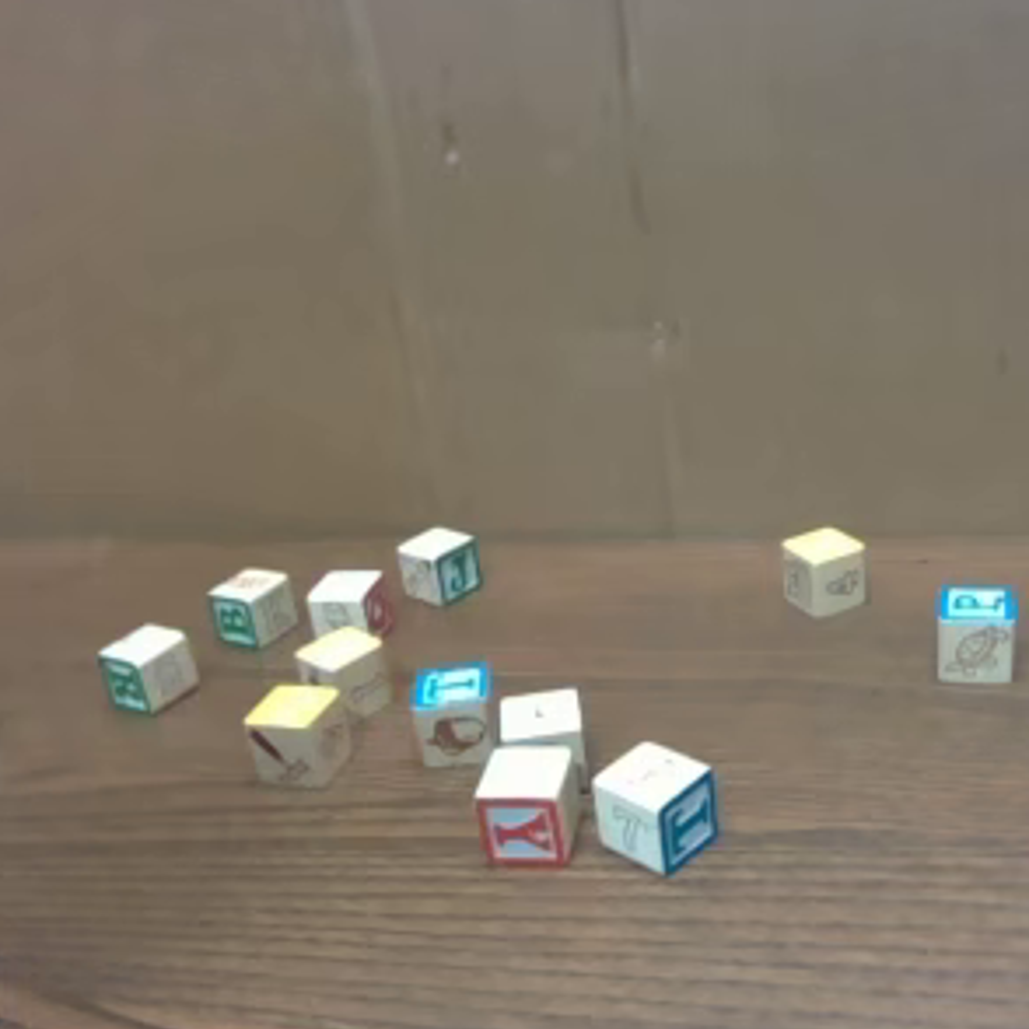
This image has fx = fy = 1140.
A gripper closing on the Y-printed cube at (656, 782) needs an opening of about 41 millimetres.
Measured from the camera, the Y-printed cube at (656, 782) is 387 millimetres away.
